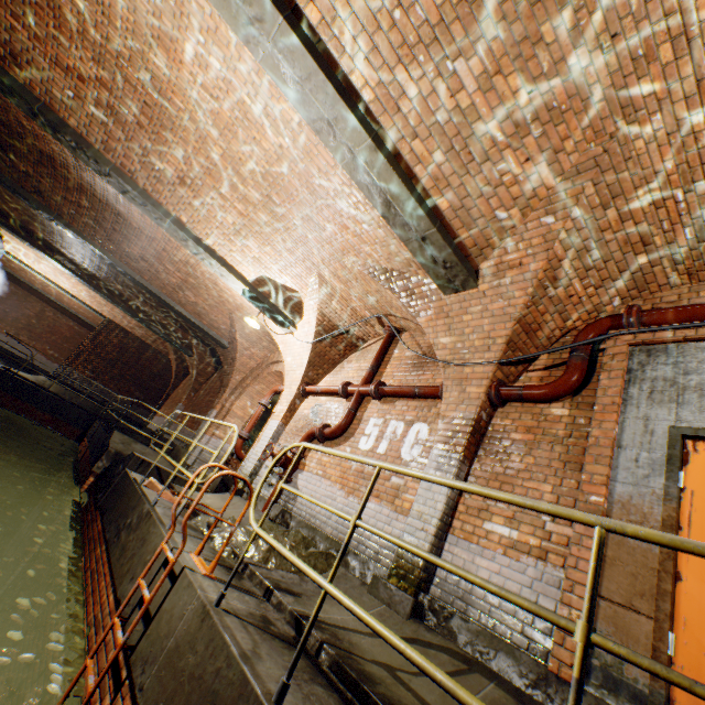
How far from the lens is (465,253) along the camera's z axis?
462 centimetres

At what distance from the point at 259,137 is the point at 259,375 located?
27.3ft

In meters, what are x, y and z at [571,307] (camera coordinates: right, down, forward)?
(2.76, -0.56, 4.46)

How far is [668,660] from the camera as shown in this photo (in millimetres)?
2420

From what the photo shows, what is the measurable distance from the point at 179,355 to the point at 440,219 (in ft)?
60.4

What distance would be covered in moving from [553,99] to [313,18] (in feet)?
7.55

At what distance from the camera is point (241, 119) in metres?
4.80

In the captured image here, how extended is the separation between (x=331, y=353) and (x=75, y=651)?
6.26 m

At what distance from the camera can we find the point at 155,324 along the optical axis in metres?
15.6

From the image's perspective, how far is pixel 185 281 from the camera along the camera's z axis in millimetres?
10562

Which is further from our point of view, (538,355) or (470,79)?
(538,355)

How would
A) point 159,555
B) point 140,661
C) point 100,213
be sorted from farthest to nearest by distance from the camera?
point 100,213 > point 159,555 > point 140,661

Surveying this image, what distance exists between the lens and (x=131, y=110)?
222 inches

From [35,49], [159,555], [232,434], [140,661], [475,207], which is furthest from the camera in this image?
[232,434]

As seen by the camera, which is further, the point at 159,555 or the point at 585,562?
the point at 159,555

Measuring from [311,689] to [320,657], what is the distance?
1.85 ft

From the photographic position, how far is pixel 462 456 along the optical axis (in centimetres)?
439

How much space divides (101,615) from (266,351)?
8.89m

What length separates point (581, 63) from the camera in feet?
9.50

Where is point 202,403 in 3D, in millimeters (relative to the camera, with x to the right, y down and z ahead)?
(-6252, 2130, 14656)

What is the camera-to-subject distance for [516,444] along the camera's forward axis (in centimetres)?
421

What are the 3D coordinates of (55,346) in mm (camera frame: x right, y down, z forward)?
(-21081, -430, 25031)

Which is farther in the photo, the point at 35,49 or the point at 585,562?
the point at 35,49
